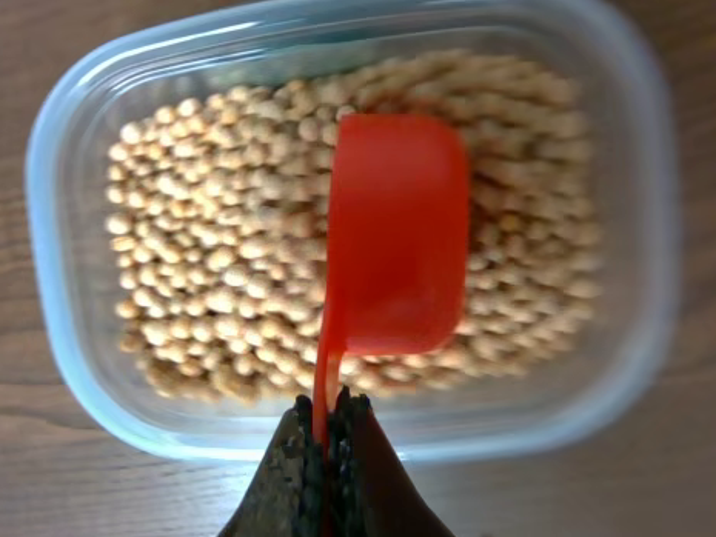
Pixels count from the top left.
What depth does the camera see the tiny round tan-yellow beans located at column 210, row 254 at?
14.7 centimeters

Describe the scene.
A dark gripper holds a red scoop by its thin handle over a clear plastic container. The container holds many small, round, tan beans and sits on a brown, wood-look surface. The right side of the image is blurry.

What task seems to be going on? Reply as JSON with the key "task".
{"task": "scooping beans from a clear container"}

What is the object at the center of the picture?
It is a red scoop.

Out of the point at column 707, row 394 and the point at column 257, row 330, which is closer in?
The point at column 257, row 330

